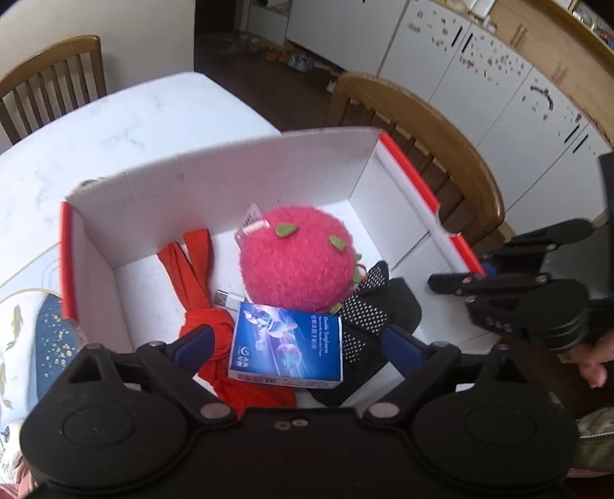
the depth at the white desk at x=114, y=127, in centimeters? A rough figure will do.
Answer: 32 centimeters
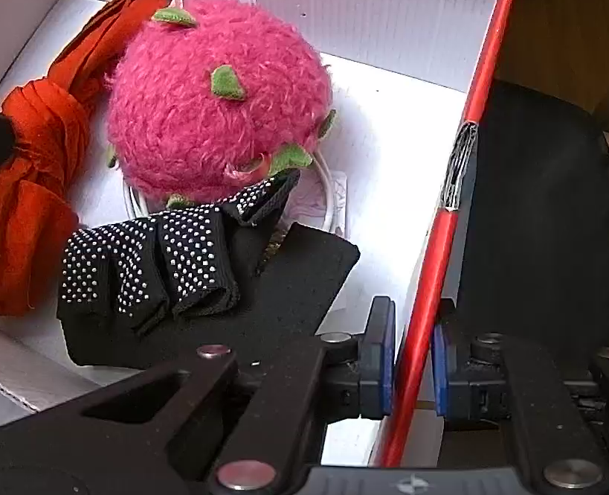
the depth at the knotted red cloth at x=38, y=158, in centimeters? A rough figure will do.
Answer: 23 centimeters
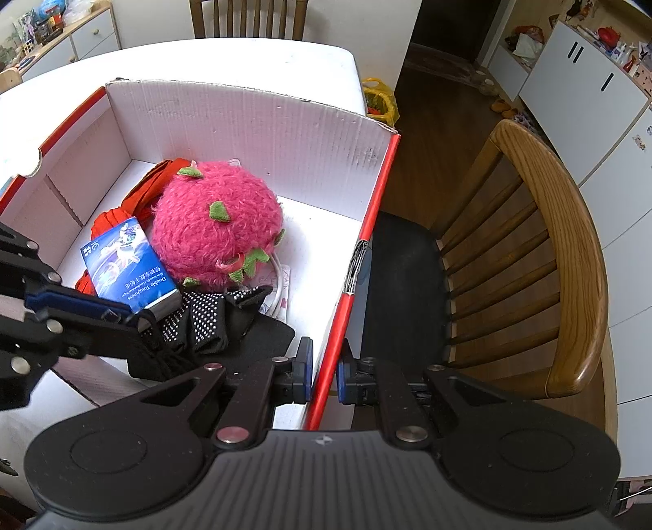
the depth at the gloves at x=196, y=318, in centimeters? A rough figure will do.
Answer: 17 centimeters
